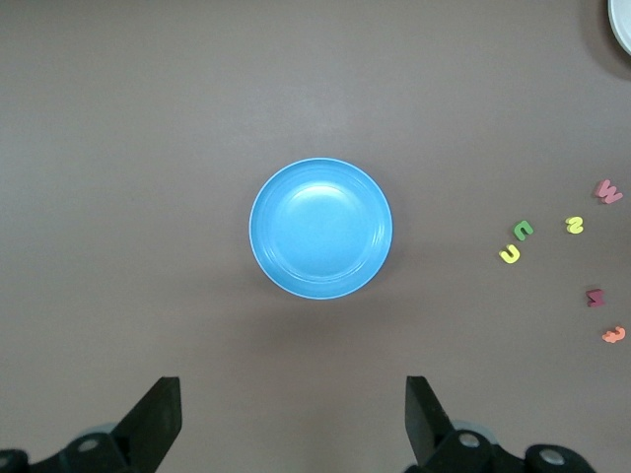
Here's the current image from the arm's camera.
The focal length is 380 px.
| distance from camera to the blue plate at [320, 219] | 0.543 metres |
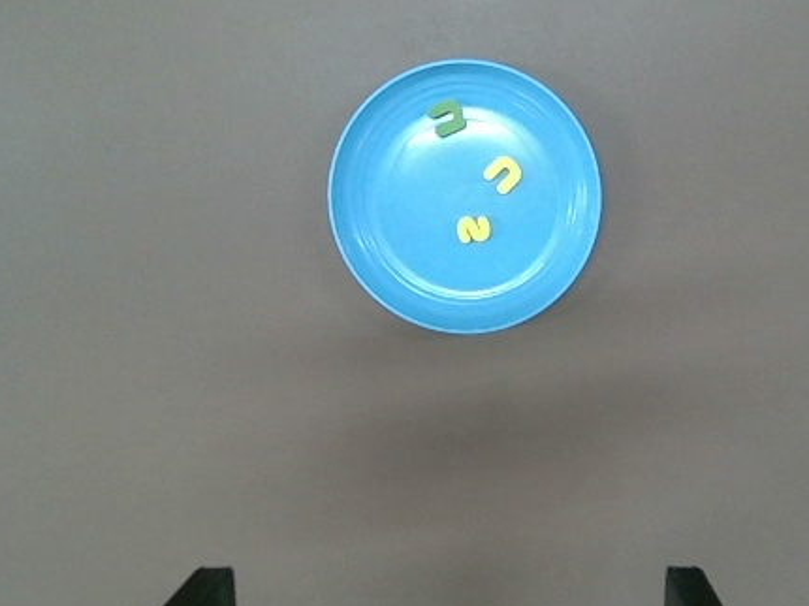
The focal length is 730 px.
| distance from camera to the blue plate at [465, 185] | 0.542 metres |
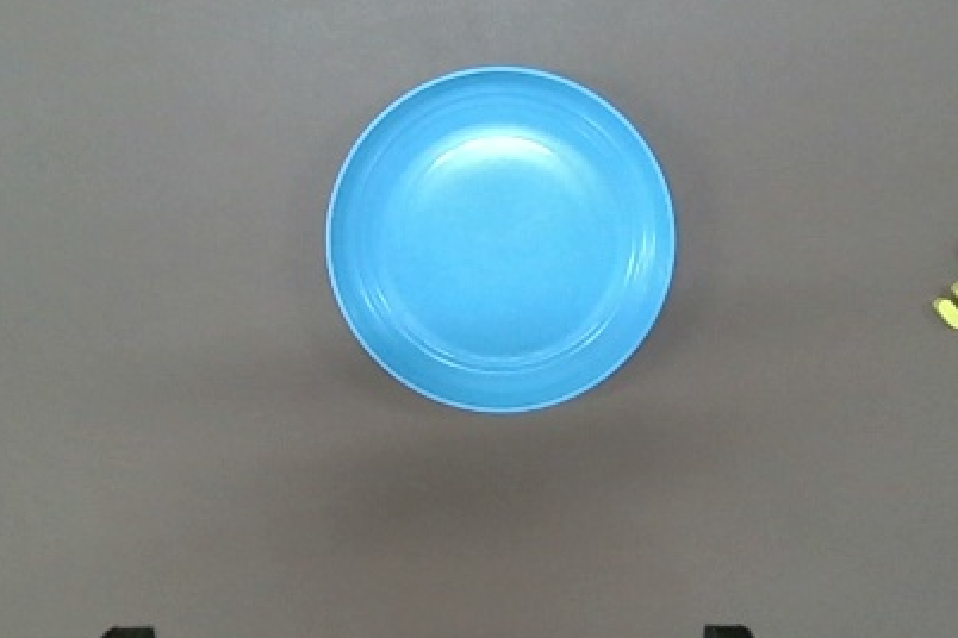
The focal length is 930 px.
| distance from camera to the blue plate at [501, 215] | 0.538 metres |
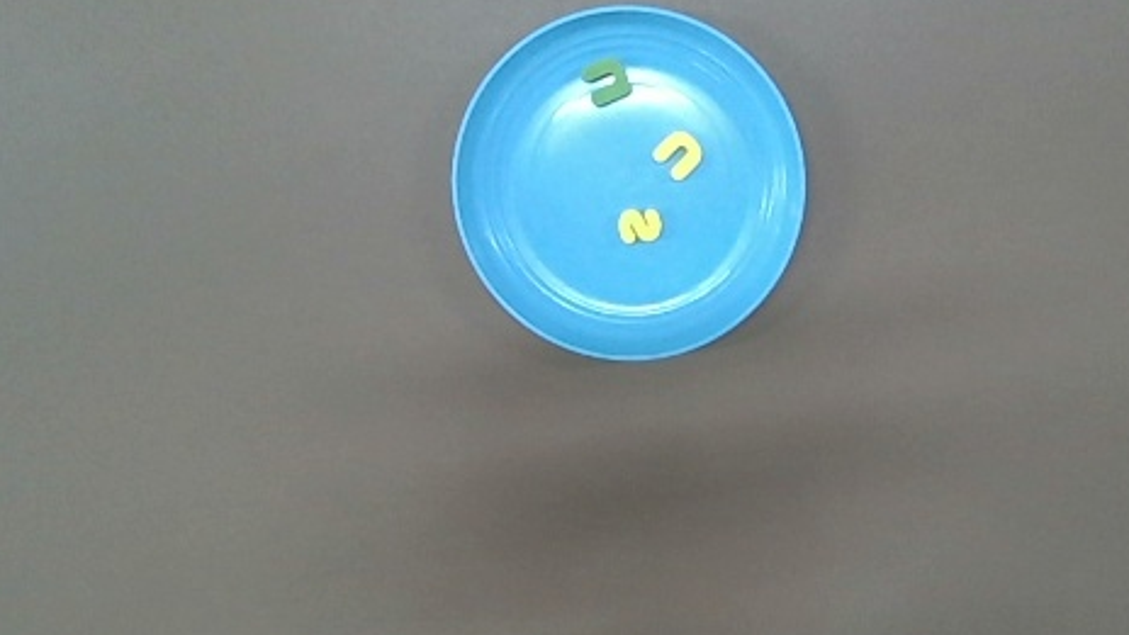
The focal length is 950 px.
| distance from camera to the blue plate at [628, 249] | 0.552 metres |
